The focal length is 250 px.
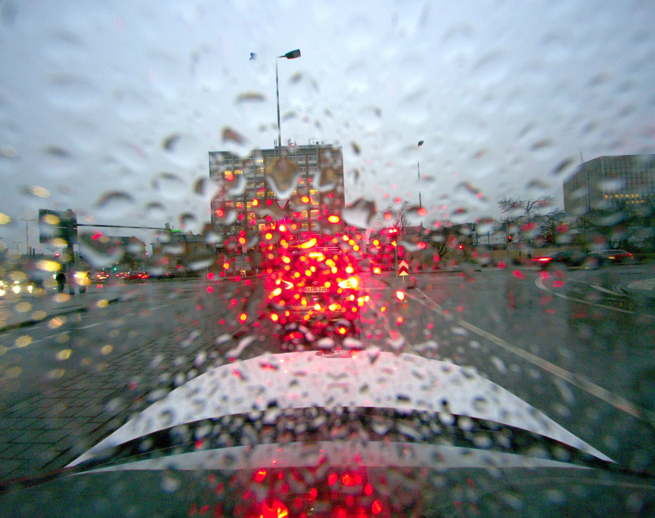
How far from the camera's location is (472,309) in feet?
23.2

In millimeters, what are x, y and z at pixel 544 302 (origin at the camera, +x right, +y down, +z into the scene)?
(6592, 1379, 7596)

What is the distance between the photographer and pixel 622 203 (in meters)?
44.9

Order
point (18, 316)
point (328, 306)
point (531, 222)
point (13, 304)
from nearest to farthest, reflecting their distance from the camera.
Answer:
point (328, 306) < point (18, 316) < point (13, 304) < point (531, 222)

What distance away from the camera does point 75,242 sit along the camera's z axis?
18.5 m

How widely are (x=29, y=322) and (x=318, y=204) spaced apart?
11.2 metres

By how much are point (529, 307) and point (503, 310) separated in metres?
1.02

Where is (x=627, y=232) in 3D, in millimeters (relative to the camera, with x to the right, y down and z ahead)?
(53785, -4432, 44672)

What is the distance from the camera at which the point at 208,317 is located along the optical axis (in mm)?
6311

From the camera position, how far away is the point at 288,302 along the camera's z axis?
477cm

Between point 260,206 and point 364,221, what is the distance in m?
6.63

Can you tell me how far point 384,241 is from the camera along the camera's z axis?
12644 millimetres

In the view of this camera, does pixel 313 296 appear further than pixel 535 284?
No

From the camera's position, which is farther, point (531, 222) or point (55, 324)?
point (531, 222)

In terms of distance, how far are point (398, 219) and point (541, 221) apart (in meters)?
43.8

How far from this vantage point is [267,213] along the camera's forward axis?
1263cm

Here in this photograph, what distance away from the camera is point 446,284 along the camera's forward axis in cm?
1186

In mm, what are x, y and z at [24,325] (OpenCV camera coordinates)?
(-9105, 1993, 7266)

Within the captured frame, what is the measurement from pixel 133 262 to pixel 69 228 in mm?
53511

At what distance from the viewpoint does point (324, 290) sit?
15.9 feet

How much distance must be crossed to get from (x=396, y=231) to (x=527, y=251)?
57.9 meters

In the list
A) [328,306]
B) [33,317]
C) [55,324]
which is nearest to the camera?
[328,306]

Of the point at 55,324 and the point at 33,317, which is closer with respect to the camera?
the point at 55,324
